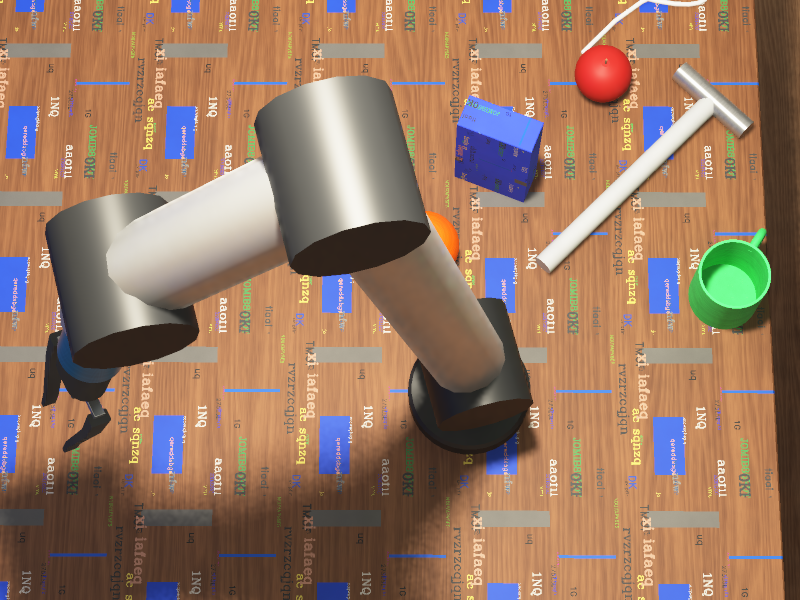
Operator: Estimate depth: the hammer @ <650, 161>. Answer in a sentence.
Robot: The depth is 227 cm.
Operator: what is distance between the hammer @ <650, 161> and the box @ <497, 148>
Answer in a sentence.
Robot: The distance is about 22 cm.
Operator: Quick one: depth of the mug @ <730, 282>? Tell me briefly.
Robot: About 225 cm from the camera.
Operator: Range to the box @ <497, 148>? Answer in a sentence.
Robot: I'd estimate 216 cm.
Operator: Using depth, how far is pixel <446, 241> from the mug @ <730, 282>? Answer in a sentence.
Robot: I'd say 34 cm.
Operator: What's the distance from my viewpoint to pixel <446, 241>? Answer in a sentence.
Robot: The depth is 221 cm.
